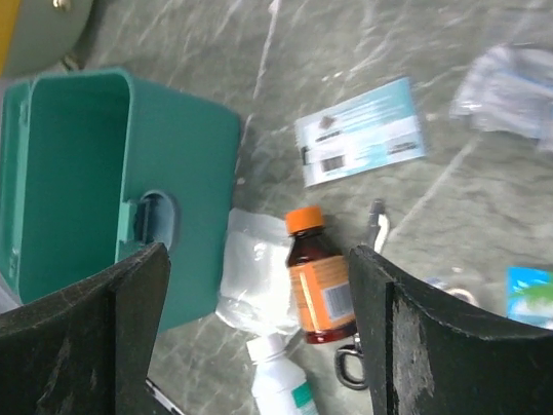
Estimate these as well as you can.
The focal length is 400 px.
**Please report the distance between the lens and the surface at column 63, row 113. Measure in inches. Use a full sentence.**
The distance between the lens and the surface at column 63, row 113 is 15.2 inches.

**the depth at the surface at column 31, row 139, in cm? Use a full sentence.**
The camera is separated from the surface at column 31, row 139 by 36.9 centimetres.

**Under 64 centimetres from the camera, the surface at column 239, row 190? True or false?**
true

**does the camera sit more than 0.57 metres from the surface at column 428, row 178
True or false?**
false

